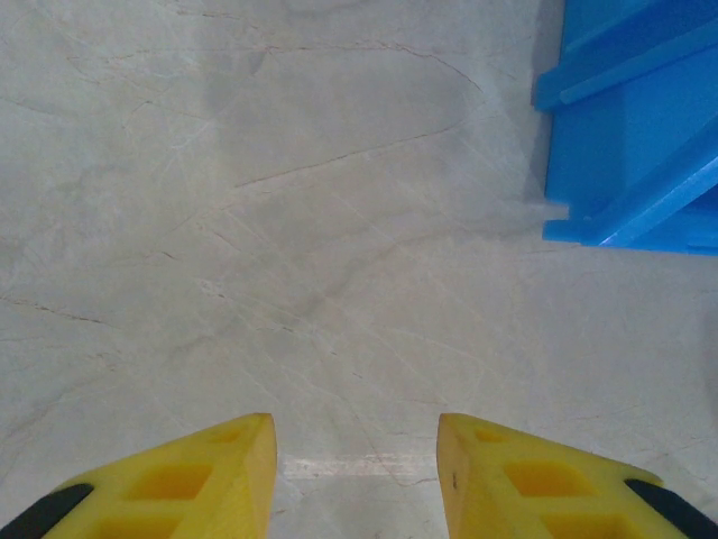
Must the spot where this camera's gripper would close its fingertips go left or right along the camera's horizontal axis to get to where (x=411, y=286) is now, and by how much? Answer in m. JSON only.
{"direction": "right", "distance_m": 0.026}

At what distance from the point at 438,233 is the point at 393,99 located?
62mm

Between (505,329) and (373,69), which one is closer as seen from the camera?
(373,69)

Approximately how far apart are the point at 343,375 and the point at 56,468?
0.129 m

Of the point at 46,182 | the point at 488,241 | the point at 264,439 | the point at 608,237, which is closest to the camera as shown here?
the point at 264,439

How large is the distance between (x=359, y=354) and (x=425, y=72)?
0.129 meters

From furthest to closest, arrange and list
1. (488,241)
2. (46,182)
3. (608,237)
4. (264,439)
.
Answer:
(488,241)
(46,182)
(608,237)
(264,439)

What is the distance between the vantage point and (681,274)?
225 mm

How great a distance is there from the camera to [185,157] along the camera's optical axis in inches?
7.15

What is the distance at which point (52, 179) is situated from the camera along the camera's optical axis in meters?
0.174

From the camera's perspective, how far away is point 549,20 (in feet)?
0.654

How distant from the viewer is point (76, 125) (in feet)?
0.570

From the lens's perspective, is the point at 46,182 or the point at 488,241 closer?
the point at 46,182

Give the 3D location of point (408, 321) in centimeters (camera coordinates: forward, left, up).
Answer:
(20.5, -2.6, -2.4)

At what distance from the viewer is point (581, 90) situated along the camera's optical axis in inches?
6.91

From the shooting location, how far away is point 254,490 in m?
0.075

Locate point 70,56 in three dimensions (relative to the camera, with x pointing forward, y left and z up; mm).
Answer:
(171, 111, 84)

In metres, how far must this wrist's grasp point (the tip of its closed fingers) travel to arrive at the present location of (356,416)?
0.118

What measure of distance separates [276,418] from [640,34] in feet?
0.672

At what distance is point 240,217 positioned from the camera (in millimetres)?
188

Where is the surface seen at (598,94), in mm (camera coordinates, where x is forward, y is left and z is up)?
(171, -96, 69)

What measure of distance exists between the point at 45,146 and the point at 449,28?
0.575 feet

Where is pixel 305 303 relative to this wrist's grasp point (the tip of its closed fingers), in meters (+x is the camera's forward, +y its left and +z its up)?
(0.104, 0.022, 0.021)

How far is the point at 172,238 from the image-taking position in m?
0.184

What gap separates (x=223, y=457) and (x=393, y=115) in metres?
0.162

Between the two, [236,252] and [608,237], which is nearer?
[608,237]

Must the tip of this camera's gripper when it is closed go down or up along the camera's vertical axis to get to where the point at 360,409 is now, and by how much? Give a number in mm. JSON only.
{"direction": "down", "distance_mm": 30}
